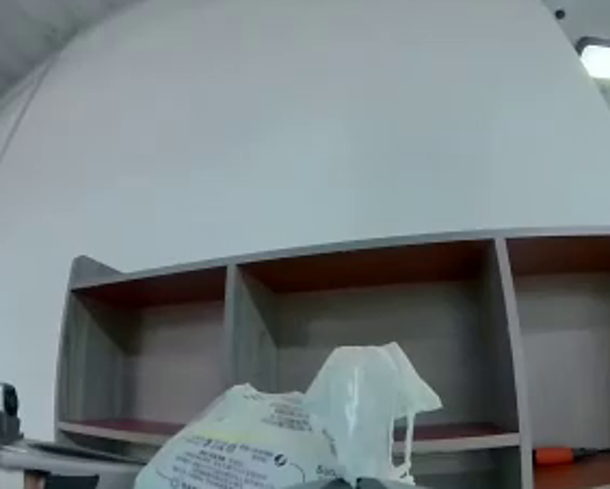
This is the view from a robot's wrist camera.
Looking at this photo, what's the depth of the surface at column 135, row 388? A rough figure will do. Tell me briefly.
Close to 516 millimeters.

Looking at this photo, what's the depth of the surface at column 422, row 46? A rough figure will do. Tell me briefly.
Close to 675 millimeters.

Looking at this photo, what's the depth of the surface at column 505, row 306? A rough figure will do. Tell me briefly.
Close to 282 millimeters.

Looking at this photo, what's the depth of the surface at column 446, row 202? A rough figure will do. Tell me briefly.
Close to 492 millimeters.

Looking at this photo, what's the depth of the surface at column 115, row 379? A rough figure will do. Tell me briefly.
Close to 515 millimeters.

